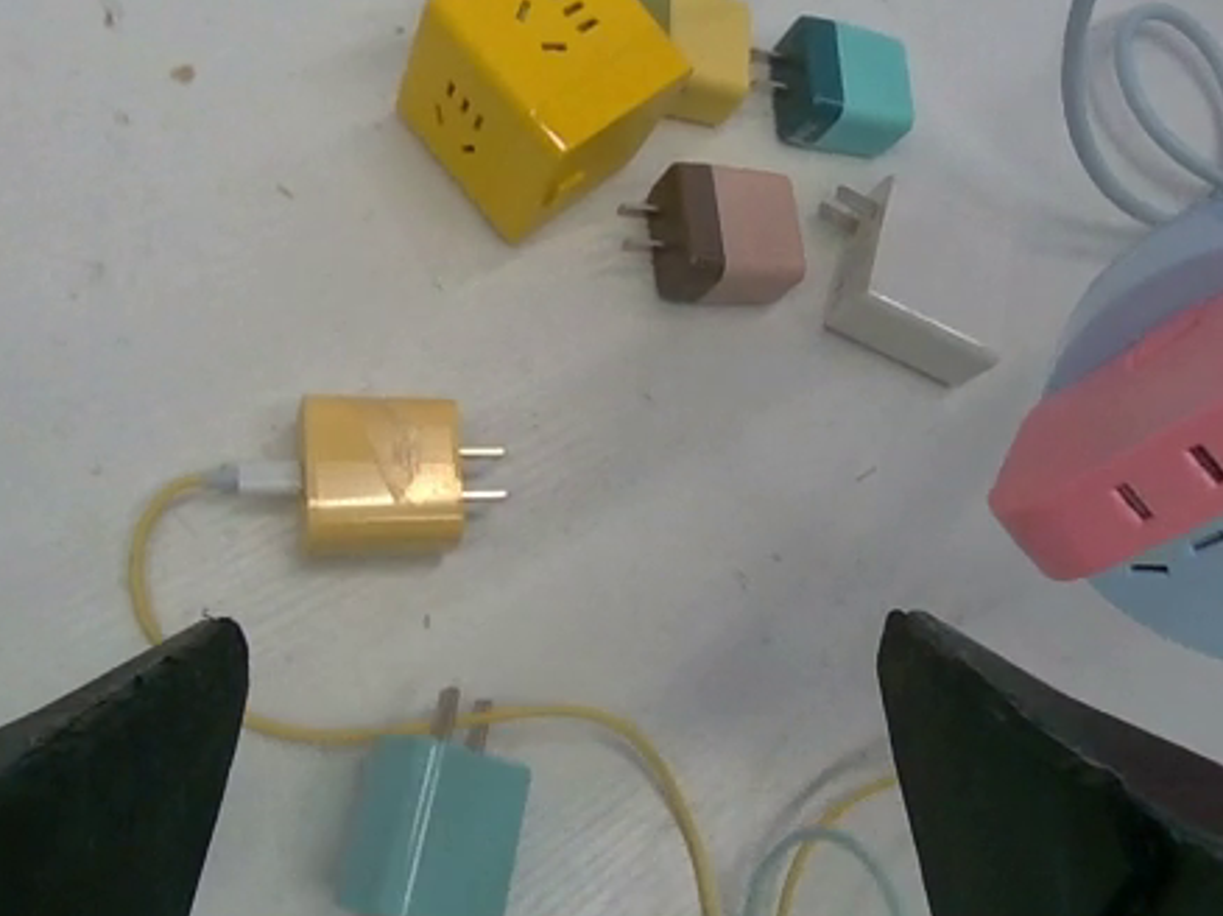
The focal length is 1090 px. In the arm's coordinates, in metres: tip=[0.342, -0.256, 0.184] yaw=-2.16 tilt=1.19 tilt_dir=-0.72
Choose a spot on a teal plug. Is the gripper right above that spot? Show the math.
Teal plug: at (445, 805)
Where the gripper would land: (404, 727)
Error right in the image ≈ 0.008 m
Error up in the image ≈ -0.020 m
Image right, in the arm's axes = (cos(yaw), sin(yaw)) = (cos(-2.16), sin(-2.16)) = (-0.556, -0.831)
Image up, in the arm's axes = (-sin(yaw), cos(yaw)) = (0.831, -0.556)
Move = error right × image right + error up × image up = 0.008 × (-0.556, -0.831) + (-0.020) × (0.831, -0.556) = (-0.021, 0.004) m
Target = tip + move = (0.342, -0.256) + (-0.021, 0.004) = (0.321, -0.252) m
Length of the move = √((-0.021)² + 0.004²) = 0.021 m
Lined up (within 0.02 m)? 0.021 ≥ 0.02, so no
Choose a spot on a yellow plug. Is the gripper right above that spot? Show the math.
Yellow plug: at (543, 74)
Where the gripper would land: (404, 727)
Error right in the image ≈ 0.019 m
Error up in the image ≈ 0.174 m
Image right, in the arm's axes = (cos(yaw), sin(yaw)) = (cos(-2.16), sin(-2.16)) = (-0.556, -0.831)
Image up, in the arm's axes = (-sin(yaw), cos(yaw)) = (0.831, -0.556)
Move = error right × image right + error up × image up = 0.019 × (-0.556, -0.831) + 0.174 × (0.831, -0.556) = (0.134, -0.113) m
Target = tip + move = (0.342, -0.256) + (0.134, -0.113) = (0.476, -0.369) m
Length of the move = √(0.134² + (-0.113)²) = 0.175 m
Lined up (within 0.02 m)? 0.175 ≥ 0.02, so no
